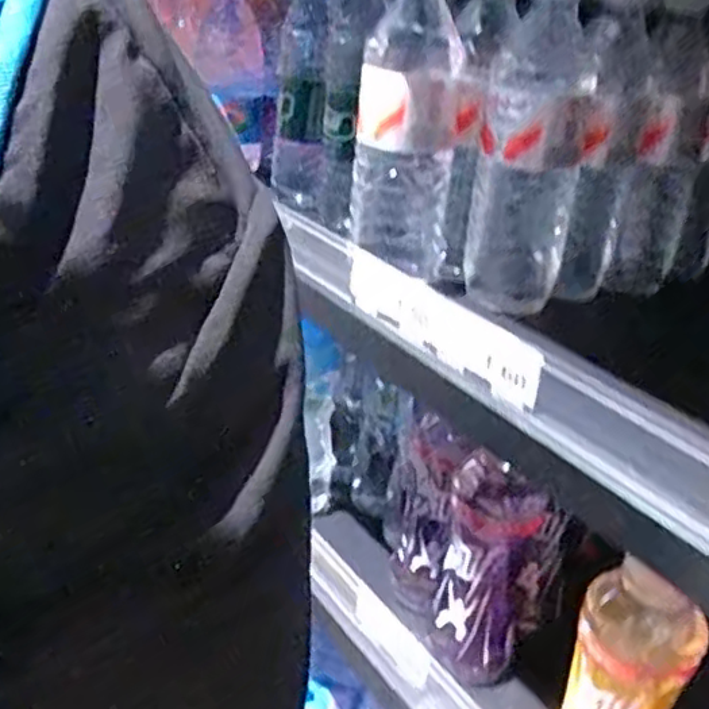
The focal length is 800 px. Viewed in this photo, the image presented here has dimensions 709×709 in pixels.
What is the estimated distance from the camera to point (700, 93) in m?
0.591

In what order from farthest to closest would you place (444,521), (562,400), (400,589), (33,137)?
(400,589), (444,521), (562,400), (33,137)

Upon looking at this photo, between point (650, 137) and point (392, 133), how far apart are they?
20.4cm

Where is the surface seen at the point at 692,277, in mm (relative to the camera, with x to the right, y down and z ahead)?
(308, -70, 718)

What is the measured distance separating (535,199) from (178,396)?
1.313ft

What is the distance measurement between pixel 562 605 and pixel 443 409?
0.829ft

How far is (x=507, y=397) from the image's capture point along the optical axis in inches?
18.18

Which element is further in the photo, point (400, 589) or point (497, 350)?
point (400, 589)

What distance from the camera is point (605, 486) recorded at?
40.0 centimetres

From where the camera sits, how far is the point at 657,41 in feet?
1.886

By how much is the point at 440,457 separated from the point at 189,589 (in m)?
0.414

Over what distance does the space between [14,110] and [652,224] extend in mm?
544

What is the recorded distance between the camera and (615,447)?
1.343 ft

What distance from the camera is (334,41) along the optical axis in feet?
2.221

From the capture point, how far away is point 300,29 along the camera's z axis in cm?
71.4

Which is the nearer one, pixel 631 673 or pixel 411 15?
pixel 631 673

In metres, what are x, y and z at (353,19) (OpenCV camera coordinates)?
(-0.001, -0.274, 0.656)

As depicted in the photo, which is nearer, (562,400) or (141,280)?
(141,280)

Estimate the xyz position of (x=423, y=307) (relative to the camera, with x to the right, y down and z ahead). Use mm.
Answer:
(45, -30, 514)

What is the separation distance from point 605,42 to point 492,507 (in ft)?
1.074

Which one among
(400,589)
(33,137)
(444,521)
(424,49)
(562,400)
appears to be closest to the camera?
(33,137)

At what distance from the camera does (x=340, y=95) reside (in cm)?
67.2

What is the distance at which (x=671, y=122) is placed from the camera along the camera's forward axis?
57.7 centimetres
